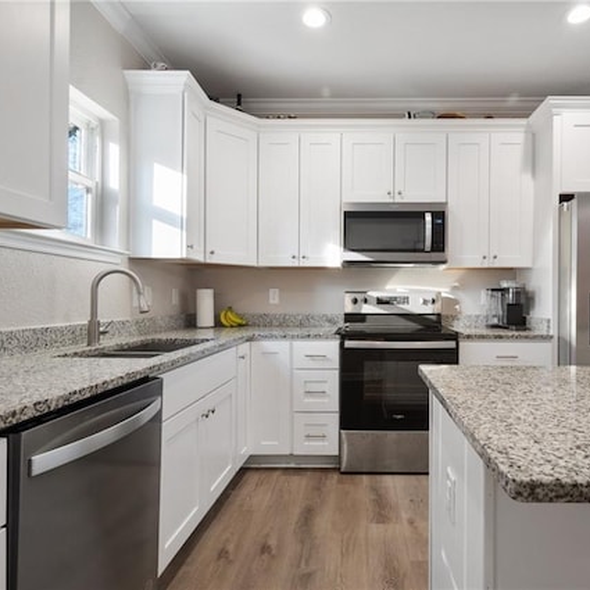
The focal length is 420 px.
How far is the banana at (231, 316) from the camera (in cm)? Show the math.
Opposite edges: (218, 320), (247, 320)
True size ≈ 21.3 cm
Apparent size = 247 − 218 = 29 px
Distance = focal length × true size / apparent size = 420 × 21.3 / 29 = 308.5 cm
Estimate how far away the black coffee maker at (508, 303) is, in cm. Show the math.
Opposite edges: (507, 281), (507, 329)
True size ≈ 33.5 cm
Apparent size = 329 − 281 = 48 px
Distance = focal length × true size / apparent size = 420 × 33.5 / 48 = 293.1 cm
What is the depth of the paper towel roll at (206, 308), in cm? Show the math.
Opposite edges: (205, 288), (205, 328)
True size ≈ 28.9 cm
Apparent size = 328 − 288 = 40 px
Distance = focal length × true size / apparent size = 420 × 28.9 / 40 = 303.4 cm
